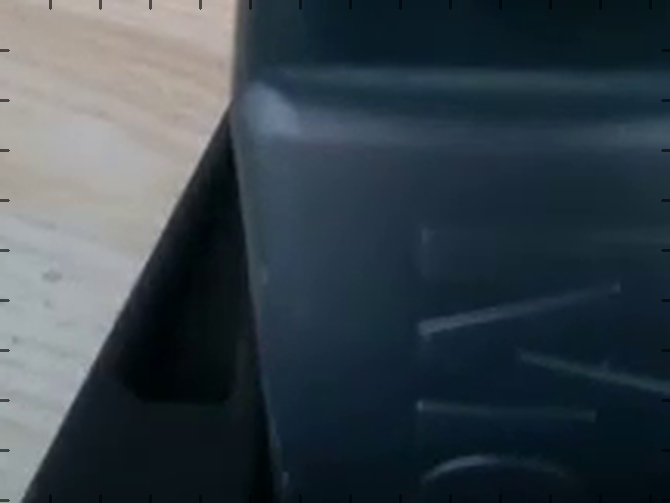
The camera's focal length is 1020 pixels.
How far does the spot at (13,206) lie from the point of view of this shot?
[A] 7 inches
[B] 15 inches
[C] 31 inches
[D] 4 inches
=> [A] 7 inches
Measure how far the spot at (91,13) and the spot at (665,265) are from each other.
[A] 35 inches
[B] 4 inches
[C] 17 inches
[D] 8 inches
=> [D] 8 inches
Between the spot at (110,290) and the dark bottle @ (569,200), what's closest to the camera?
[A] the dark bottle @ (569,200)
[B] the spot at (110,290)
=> [A] the dark bottle @ (569,200)
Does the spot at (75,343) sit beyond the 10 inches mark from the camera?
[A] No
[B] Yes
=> [A] No
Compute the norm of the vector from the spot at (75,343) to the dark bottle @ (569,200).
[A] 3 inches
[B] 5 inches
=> [B] 5 inches
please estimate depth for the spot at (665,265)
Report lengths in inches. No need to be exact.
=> 2 inches.
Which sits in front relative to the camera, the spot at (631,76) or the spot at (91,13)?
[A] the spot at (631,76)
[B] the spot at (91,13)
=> [A] the spot at (631,76)
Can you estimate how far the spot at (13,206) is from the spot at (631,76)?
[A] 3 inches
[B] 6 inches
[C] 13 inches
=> [B] 6 inches
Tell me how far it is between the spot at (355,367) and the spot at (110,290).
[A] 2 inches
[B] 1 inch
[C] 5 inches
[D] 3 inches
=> [C] 5 inches
